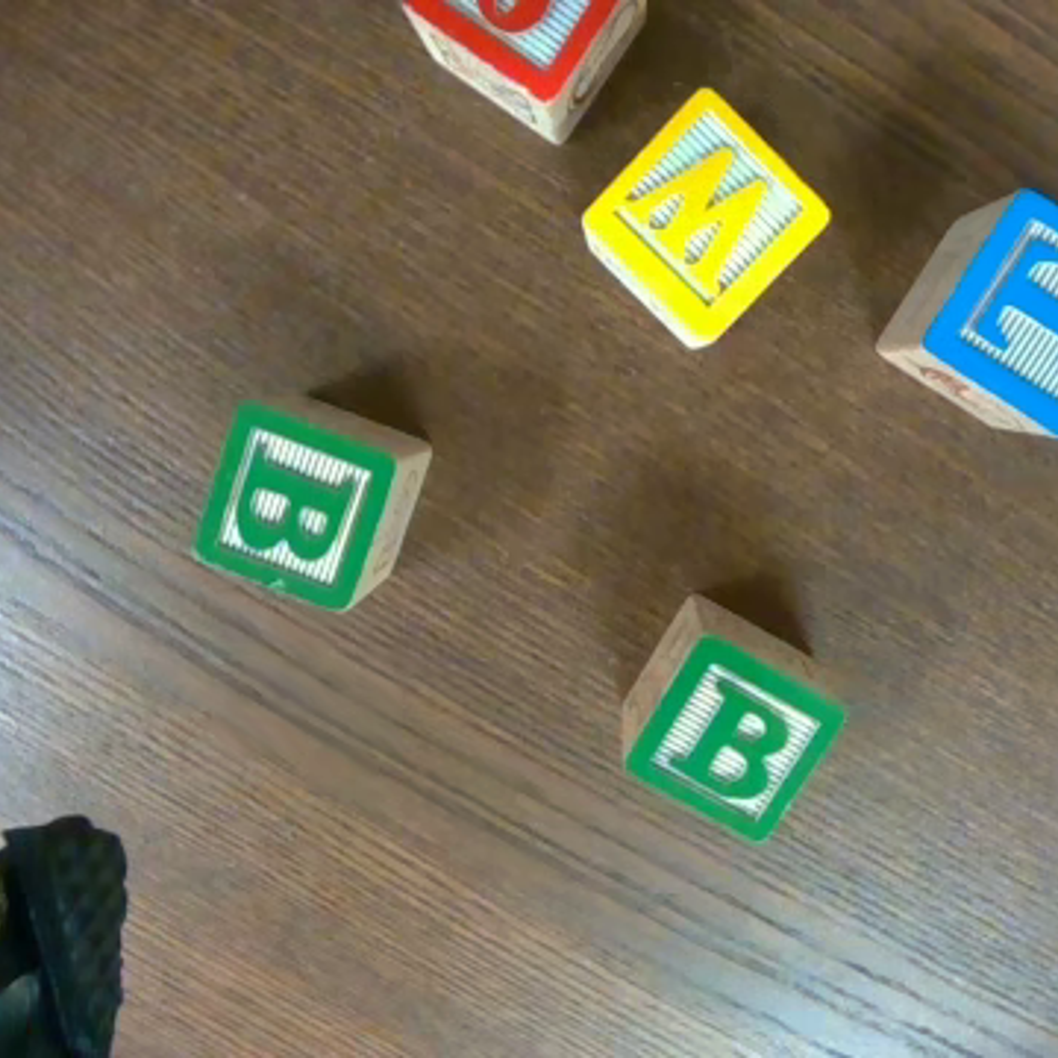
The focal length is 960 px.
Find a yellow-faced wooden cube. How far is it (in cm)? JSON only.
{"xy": [703, 218], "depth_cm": 15.3}
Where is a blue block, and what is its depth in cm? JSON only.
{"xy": [1056, 298], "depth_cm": 15.4}
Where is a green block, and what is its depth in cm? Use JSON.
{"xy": [318, 474], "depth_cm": 16.5}
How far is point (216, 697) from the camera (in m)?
0.206
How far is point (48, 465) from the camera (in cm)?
19.9
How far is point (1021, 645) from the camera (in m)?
0.195
